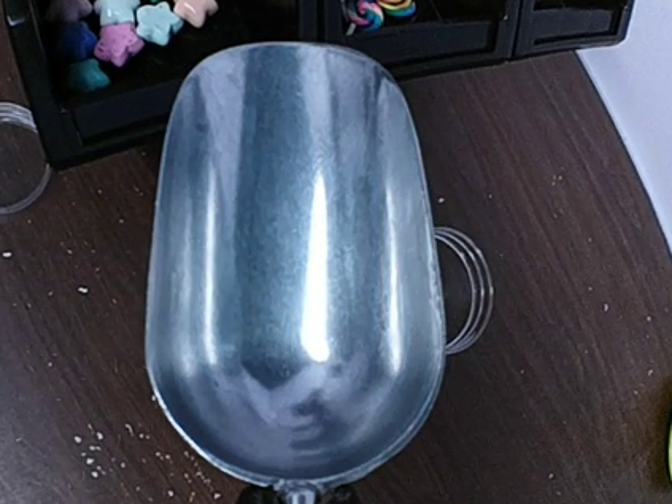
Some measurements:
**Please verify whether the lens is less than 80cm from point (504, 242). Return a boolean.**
True

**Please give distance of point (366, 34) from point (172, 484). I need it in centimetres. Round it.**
~27cm.

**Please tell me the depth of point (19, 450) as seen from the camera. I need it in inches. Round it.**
~10in.

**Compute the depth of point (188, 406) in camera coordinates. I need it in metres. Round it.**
~0.09m.

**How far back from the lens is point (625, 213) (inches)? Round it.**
~21in.

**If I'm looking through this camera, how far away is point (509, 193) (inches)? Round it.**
~18in.

